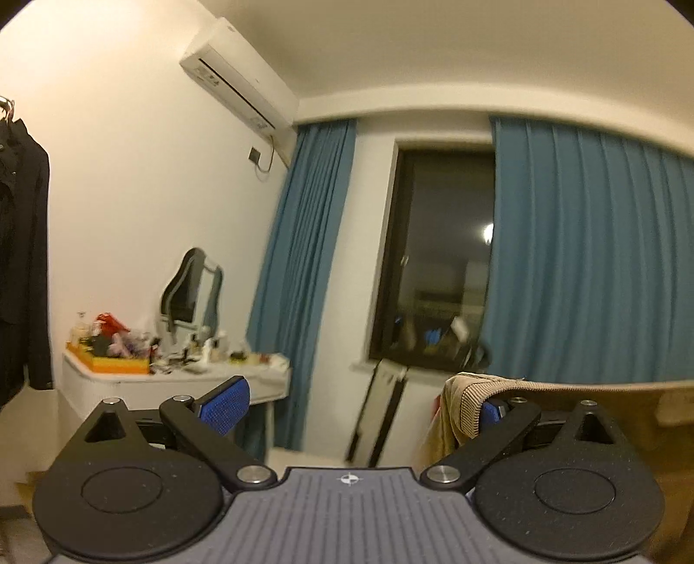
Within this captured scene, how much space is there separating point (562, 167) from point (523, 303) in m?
0.876

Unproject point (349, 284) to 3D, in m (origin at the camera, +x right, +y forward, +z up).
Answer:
(0.010, 2.215, 0.129)

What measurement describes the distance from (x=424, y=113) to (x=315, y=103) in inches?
33.35

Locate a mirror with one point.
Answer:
(190, 290)

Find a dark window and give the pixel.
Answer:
[438, 277]

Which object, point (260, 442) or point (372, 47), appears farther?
point (260, 442)

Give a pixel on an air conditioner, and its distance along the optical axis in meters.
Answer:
(238, 78), 1.454 meters

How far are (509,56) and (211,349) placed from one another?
2457mm

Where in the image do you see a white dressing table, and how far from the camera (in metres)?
(173, 377), 1.122 metres

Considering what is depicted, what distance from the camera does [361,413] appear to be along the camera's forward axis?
5.274 ft

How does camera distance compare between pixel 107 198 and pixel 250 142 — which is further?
pixel 250 142

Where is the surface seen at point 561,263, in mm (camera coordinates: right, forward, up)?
(1123, 1430, 209)

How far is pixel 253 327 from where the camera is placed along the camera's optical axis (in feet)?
7.476

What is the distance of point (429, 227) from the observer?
211.2 centimetres

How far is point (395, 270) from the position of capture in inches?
85.72

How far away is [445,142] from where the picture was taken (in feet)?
6.535

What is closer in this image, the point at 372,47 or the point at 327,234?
the point at 372,47

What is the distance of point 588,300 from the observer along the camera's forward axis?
4.407 feet

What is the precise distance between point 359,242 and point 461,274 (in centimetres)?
73.1

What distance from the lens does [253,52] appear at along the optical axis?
58.06 inches

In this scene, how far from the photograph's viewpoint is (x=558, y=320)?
1.424 m
